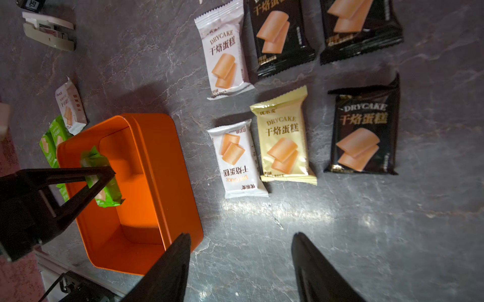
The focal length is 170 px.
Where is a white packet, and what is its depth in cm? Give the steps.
Pixel: (242, 183)
Edges: (229, 125), (245, 195)
Apparent size = √((245 − 229)² + (195 − 125)²) = 72 px
Real size ≈ 7.7 cm
Distance from the camera = focal length × real size ÷ apparent size = 170 × 7.7 ÷ 72 = 18.2 cm
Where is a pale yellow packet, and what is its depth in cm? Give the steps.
Pixel: (278, 113)
Edges: (278, 96), (287, 180)
Apparent size = √((287 − 278)² + (180 − 96)²) = 84 px
Real size ≈ 7.7 cm
Distance from the camera = focal length × real size ÷ apparent size = 170 × 7.7 ÷ 84 = 15.6 cm
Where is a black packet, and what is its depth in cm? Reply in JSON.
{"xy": [367, 106], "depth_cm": 13.1}
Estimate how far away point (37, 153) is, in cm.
42.8
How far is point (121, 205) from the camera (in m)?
0.306
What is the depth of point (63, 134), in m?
0.333
